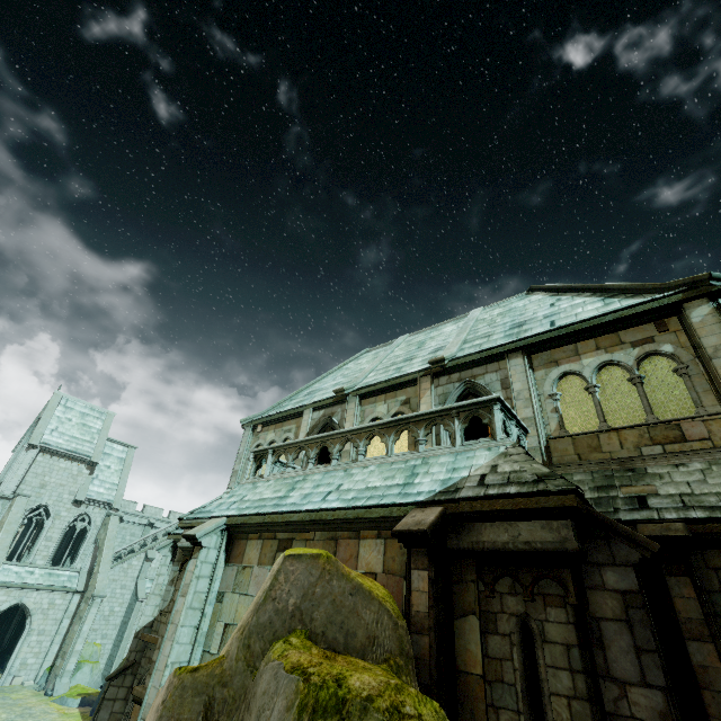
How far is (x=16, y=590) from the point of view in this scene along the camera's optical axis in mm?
26969

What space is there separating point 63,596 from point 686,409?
43.2 m

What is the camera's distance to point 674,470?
7414 mm

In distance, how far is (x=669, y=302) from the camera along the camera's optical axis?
9.12 m

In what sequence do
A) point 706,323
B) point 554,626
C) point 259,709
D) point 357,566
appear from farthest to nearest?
1. point 706,323
2. point 357,566
3. point 554,626
4. point 259,709

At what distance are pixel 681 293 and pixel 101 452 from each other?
42.2 meters

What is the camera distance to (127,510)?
132 ft

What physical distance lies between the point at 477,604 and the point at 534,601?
0.91 meters

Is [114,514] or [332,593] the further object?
[114,514]

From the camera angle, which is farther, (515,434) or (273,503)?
(273,503)

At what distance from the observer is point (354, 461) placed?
10.3 meters

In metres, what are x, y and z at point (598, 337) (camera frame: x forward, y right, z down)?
(10.08, 6.66, -0.65)

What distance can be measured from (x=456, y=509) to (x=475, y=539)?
54cm

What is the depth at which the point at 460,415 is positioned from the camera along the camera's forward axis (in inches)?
350

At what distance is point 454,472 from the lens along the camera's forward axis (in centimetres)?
754

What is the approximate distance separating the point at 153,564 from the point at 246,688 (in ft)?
131

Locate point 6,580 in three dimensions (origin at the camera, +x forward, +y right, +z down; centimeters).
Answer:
(2656, -2611, 1623)

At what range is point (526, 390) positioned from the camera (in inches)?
411

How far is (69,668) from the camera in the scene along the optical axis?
82.2ft

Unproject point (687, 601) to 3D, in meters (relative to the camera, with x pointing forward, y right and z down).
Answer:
(5.82, 5.29, 3.89)

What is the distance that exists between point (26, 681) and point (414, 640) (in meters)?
37.5

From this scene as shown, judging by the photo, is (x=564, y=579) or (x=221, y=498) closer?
(x=564, y=579)

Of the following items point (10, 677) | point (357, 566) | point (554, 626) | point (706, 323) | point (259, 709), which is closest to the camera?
point (259, 709)
